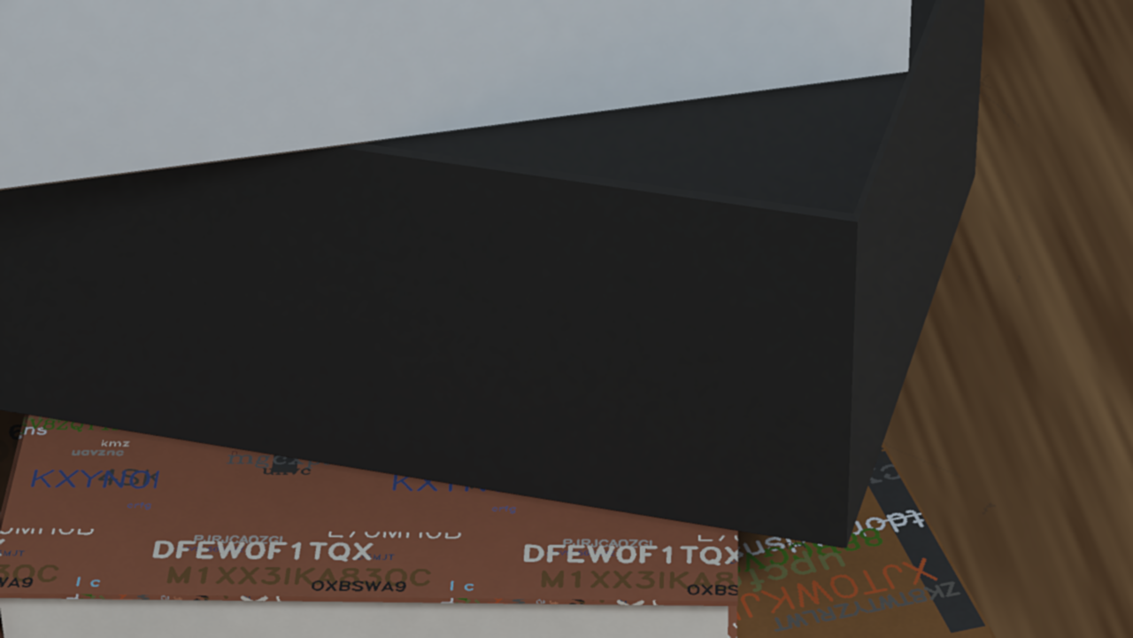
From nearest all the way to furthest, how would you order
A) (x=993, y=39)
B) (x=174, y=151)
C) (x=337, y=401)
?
1. (x=174, y=151)
2. (x=337, y=401)
3. (x=993, y=39)

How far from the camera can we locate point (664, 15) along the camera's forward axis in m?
0.58

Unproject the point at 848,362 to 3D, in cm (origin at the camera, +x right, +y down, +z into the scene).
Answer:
(4.3, 0.7, 58.0)

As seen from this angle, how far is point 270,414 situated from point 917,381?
13.0 cm

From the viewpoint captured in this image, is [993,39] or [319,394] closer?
[319,394]

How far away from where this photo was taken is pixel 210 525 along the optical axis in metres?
0.61

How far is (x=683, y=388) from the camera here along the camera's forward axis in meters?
0.59

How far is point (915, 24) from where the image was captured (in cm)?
60.7

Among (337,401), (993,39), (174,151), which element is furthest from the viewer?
(993,39)

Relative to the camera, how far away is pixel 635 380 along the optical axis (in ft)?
1.95

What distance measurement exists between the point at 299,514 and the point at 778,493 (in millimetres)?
77

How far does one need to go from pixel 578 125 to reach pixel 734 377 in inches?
1.79

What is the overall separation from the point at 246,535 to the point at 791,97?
0.363ft

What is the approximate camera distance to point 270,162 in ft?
1.93

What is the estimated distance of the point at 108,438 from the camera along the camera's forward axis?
62.9 cm

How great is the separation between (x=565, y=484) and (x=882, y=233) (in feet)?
0.22

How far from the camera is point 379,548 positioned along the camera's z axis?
0.60m

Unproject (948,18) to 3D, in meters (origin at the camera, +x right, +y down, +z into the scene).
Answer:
(0.062, -0.049, 0.624)

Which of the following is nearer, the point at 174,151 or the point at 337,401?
the point at 174,151

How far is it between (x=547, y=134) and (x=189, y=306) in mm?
68

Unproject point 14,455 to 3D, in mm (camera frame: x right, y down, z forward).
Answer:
(-94, 23, 657)

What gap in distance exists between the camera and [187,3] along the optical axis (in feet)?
1.84
